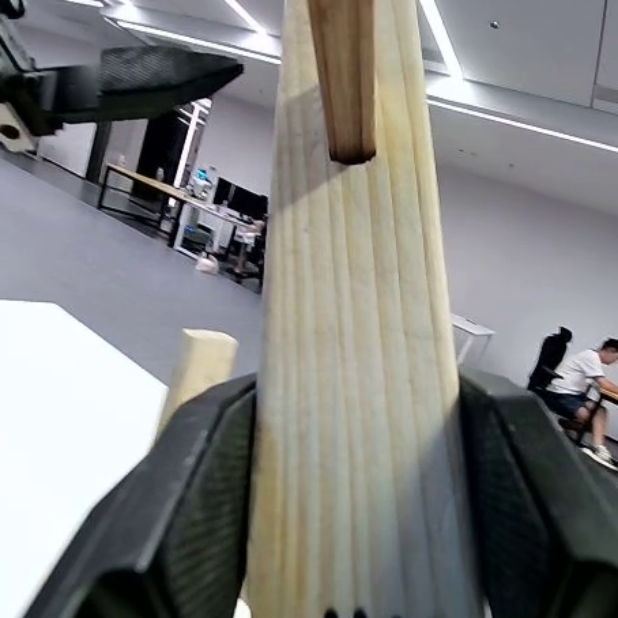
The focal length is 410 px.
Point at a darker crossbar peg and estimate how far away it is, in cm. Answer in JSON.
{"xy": [343, 71], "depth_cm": 7.7}
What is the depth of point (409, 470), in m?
0.07
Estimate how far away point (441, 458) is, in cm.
7.6
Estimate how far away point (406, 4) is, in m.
0.11
